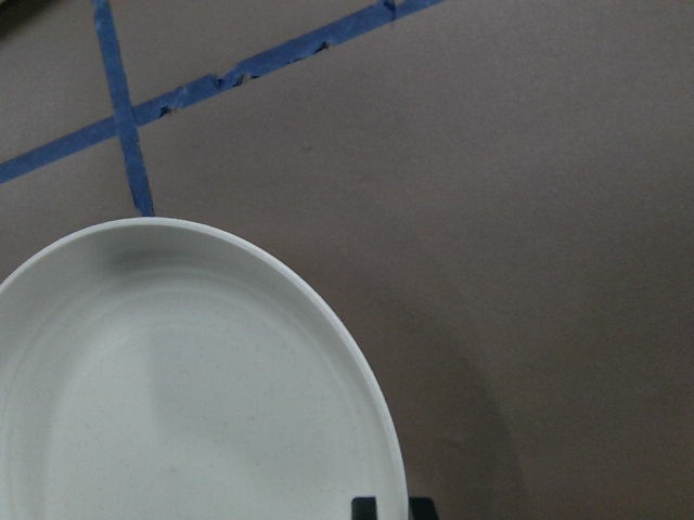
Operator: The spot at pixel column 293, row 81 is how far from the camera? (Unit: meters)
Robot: The spot at pixel column 293, row 81 sits about 0.207 meters away.
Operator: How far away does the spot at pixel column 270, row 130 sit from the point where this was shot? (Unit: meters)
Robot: Roughly 0.209 meters from the viewpoint.
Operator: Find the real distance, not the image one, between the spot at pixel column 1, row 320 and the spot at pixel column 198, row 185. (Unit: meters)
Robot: Straight line: 0.101 meters.
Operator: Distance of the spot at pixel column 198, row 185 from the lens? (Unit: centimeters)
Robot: 21.6 centimeters from the camera.
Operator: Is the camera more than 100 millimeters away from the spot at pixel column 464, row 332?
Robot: yes
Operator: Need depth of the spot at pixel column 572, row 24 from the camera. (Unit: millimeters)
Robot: It's 180 millimeters away.
